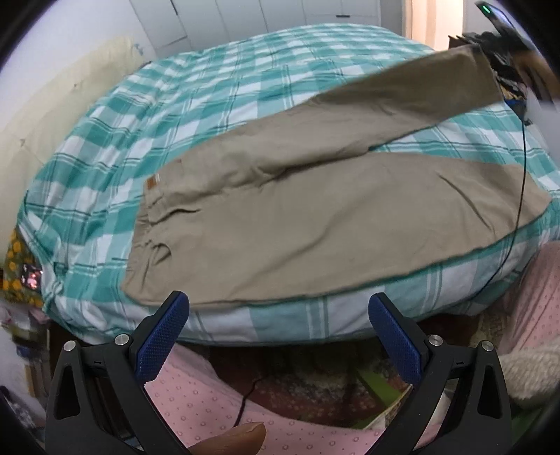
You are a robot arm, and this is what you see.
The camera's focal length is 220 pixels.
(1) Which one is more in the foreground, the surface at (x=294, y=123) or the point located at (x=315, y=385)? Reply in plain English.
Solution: Of the two, the surface at (x=294, y=123) and the point located at (x=315, y=385), the one nearest the camera is the surface at (x=294, y=123).
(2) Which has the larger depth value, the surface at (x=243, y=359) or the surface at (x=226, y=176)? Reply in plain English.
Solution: In terms of distance to the camera, between the surface at (x=243, y=359) and the surface at (x=226, y=176) the larger belongs to the surface at (x=243, y=359).
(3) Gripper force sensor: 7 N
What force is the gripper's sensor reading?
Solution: The gripper's force sensor reads 7 N.
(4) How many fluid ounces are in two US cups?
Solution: 16 fluid ounces
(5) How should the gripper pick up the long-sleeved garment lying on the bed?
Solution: Pinch a fold and lift gently
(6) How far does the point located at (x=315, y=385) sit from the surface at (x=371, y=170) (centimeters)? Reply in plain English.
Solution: A string stretched from the surface at (x=371, y=170) to the point located at (x=315, y=385) would measure 64.7 cm.
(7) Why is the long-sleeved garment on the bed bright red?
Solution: It isn't red; the garment is a grey-brown colour.
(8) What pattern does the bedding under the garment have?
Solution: Checked, or plaid
